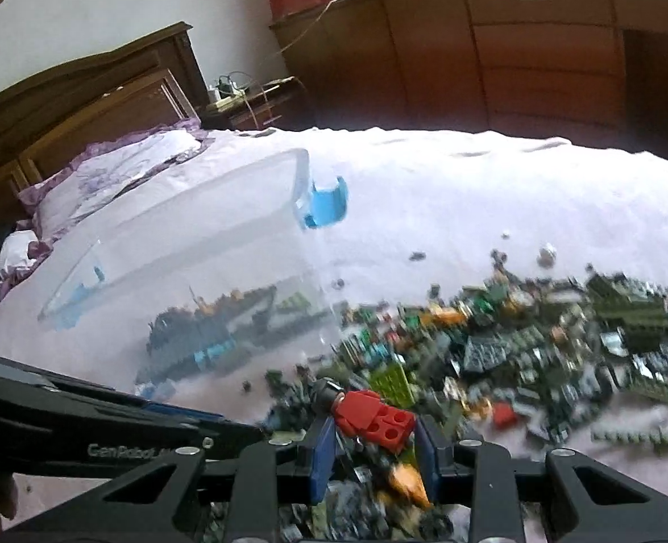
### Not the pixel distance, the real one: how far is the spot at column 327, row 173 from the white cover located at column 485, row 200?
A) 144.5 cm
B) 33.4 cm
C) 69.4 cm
B

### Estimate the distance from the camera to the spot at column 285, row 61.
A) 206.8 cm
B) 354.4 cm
A

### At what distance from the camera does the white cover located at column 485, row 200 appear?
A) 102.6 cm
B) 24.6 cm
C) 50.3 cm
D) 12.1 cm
C

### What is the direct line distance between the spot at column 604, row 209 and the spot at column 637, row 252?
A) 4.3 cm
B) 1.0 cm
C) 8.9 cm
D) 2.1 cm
C

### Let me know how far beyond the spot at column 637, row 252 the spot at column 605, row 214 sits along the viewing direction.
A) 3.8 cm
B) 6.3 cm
B

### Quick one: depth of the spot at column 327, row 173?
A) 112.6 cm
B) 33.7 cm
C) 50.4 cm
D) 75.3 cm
D

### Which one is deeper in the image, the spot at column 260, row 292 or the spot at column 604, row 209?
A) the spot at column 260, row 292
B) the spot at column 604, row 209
B

